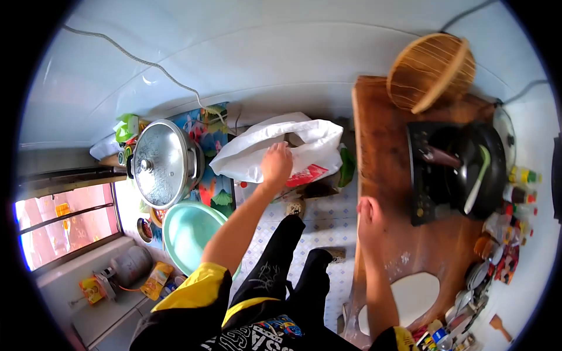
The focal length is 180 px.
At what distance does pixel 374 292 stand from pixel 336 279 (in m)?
1.027

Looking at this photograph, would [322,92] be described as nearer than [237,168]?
No

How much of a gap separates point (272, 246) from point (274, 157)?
19.88 inches

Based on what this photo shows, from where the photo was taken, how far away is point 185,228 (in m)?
0.676

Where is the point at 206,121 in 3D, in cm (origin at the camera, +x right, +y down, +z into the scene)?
(-35.1, -23.8, 65.7)

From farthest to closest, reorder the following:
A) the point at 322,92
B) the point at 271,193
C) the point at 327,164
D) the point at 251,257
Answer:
the point at 251,257
the point at 322,92
the point at 327,164
the point at 271,193

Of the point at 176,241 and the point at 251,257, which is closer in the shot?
the point at 176,241

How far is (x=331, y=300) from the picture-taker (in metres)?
1.245

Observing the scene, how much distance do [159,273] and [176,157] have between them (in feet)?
4.996

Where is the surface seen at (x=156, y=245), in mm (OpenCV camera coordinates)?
(-794, 388, 785)

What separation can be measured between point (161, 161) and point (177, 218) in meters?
0.279

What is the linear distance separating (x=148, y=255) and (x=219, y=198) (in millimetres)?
1608

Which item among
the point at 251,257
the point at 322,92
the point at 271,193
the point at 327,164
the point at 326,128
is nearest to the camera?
the point at 271,193

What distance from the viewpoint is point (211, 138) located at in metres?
0.663

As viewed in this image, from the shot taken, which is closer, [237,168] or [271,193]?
[271,193]

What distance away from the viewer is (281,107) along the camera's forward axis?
0.860 meters

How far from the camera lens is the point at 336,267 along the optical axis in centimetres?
117.3

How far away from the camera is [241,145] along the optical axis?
0.540 meters

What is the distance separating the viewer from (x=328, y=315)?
1.267 meters

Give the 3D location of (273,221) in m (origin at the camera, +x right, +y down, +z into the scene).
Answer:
(-0.127, 0.293, 1.212)

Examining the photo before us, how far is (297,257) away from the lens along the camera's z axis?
1.215m

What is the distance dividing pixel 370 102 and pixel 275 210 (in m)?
0.941

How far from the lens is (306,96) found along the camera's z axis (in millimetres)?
799
